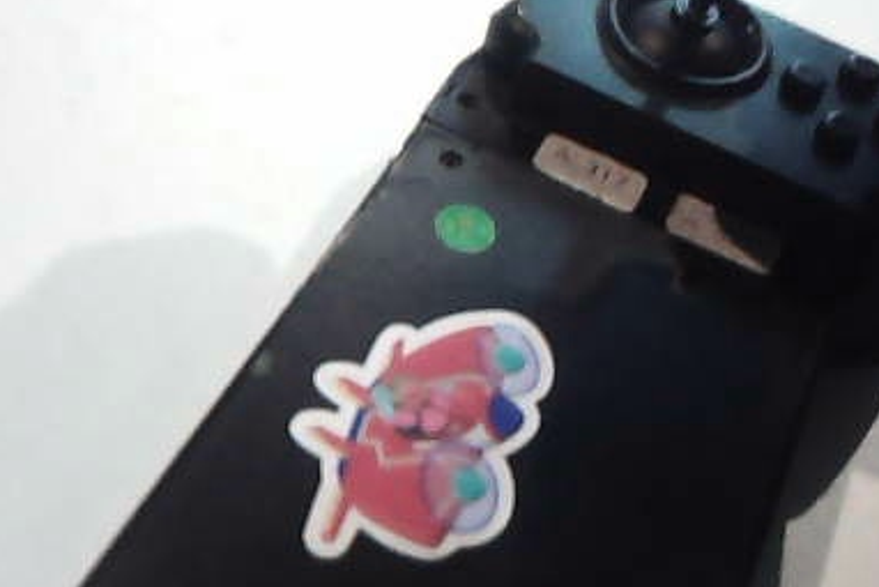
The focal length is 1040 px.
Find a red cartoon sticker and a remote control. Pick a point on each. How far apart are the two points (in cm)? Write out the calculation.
Red cartoon sticker: pixel (422, 436), depth: about 15.0 cm
Remote control: pixel (555, 565), depth: about 14.2 cm
Gap in the image plane: about 2.5 cm
Depth gap = 15.0 - 14.2 = 0.8 cm
Straight-line distance = sqrt(gap in the image plane^2 + depth gap^2) = sqrt(2.5^2 + 0.8^2) = 2.6 cm
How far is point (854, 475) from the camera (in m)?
0.202
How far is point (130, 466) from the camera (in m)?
0.167
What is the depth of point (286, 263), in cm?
19.1
